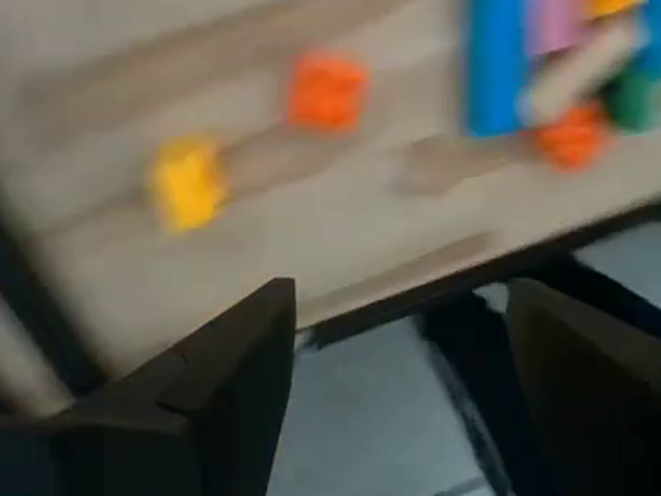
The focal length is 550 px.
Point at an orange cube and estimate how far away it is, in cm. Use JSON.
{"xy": [326, 89], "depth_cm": 25.7}
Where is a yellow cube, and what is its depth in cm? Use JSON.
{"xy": [184, 183], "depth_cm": 24.2}
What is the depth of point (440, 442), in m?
1.389
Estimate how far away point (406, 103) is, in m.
0.290
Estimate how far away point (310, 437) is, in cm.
126.9
